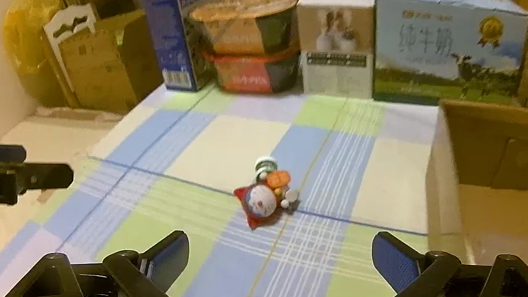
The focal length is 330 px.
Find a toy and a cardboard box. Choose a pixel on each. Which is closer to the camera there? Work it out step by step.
Toy: at (260, 199), depth ≈ 37.5 cm
Cardboard box: at (336, 20), depth ≈ 49.6 cm
Comparison: 37.5 < 49.6
Answer: toy
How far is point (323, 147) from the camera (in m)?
0.487
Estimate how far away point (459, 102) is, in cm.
32.5
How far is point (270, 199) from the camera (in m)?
0.380
